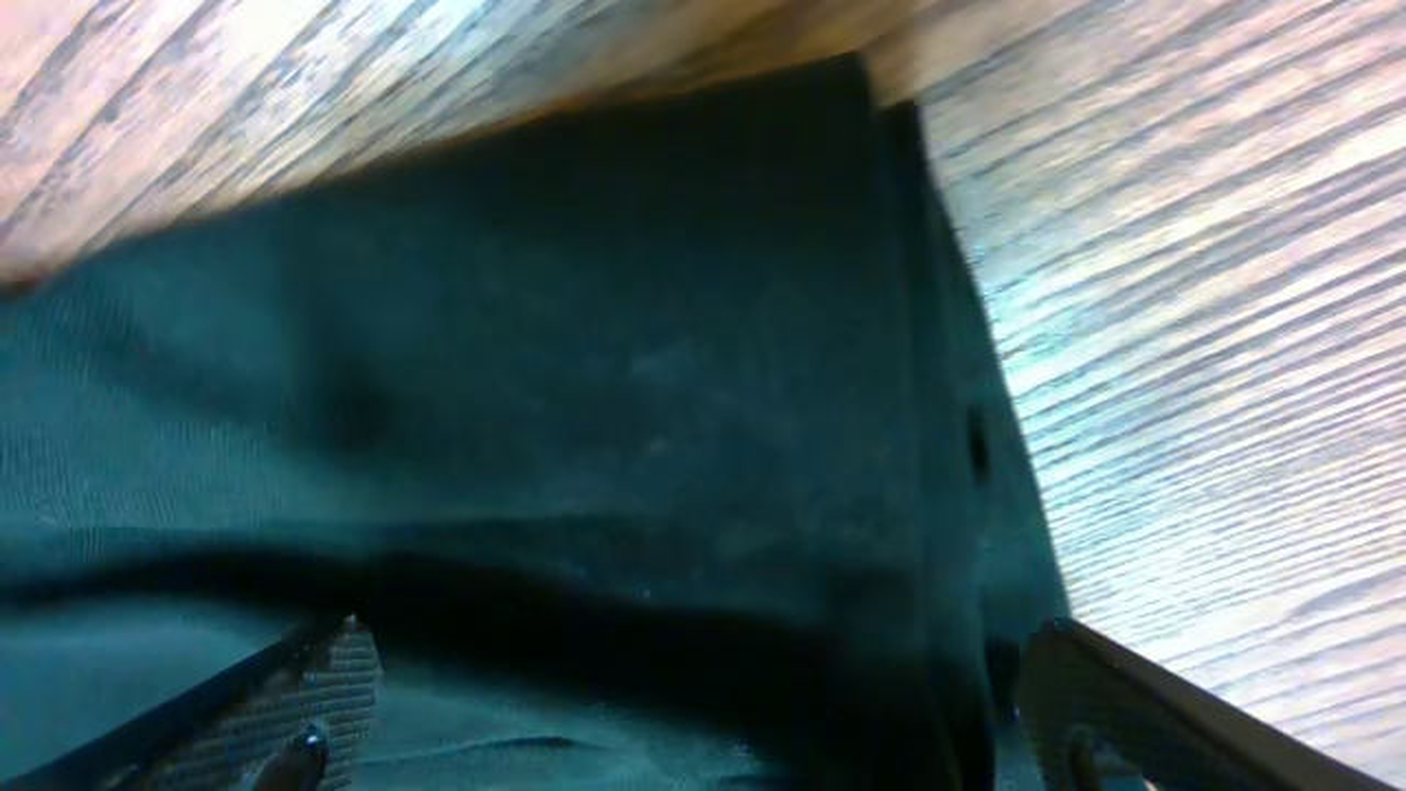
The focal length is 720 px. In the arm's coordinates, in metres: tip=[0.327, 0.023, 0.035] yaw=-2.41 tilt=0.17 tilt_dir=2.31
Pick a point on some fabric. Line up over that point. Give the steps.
Fabric: pixel (543, 398)
Spot straight below the gripper: (696, 469)
Gap right in the image ≈ -0.025 m
Gap up in the image ≈ 0.014 m
Image right, in the arm's axes = (cos(yaw), sin(yaw)) = (cos(-2.41), sin(-2.41)) = (-0.744, -0.668)
Image up, in the arm's axes = (-sin(yaw), cos(yaw)) = (0.668, -0.744)
Move = gap right * image right + gap up * image up = -0.025 * (-0.744, -0.668) + 0.014 * (0.668, -0.744) = (0.028, 0.006) m
Target = tip + move = (0.327, 0.023) + (0.028, 0.006) = (0.355, 0.029) m
Length of the move = sqrt(0.028^2 + 0.006^2) = 0.029 m
Lined up before the move (within 0.02 m)? 0.029 >= 0.02, so no
